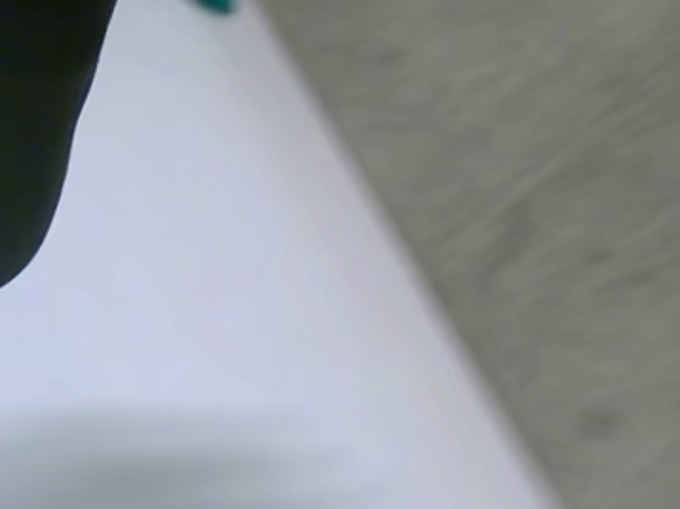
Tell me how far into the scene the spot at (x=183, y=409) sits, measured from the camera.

32.4cm

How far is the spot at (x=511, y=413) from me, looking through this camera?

63.4cm

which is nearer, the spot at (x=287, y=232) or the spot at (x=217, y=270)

The spot at (x=217, y=270)

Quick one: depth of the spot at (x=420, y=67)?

75.7cm

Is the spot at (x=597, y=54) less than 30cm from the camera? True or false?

False

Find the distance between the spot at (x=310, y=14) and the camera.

85.4cm

